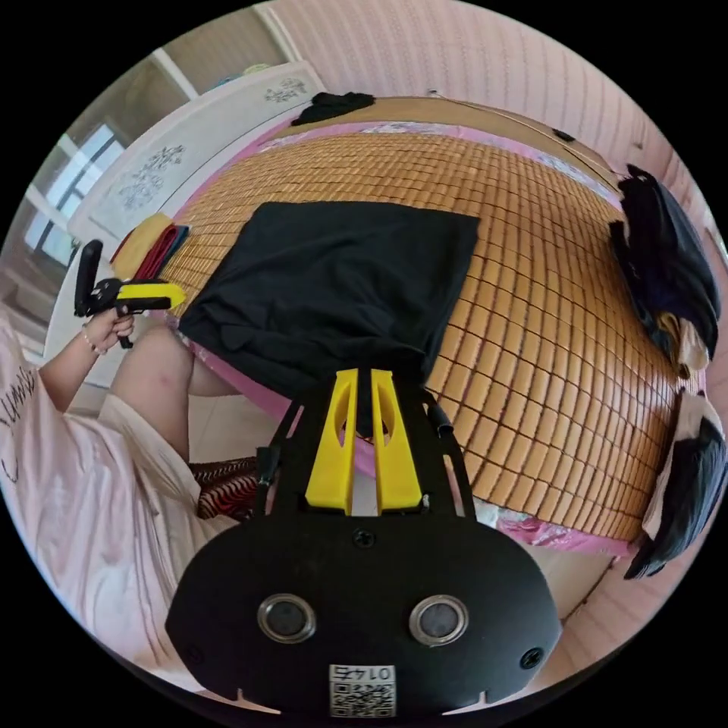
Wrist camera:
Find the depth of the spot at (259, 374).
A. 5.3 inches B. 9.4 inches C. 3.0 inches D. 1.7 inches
B. 9.4 inches
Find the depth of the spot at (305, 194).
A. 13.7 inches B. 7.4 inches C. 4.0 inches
A. 13.7 inches
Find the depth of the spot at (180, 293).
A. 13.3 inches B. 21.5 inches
A. 13.3 inches
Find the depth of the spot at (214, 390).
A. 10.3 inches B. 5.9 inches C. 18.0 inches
C. 18.0 inches
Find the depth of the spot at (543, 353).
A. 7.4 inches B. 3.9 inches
A. 7.4 inches
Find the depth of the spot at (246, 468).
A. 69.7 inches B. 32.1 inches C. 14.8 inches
C. 14.8 inches
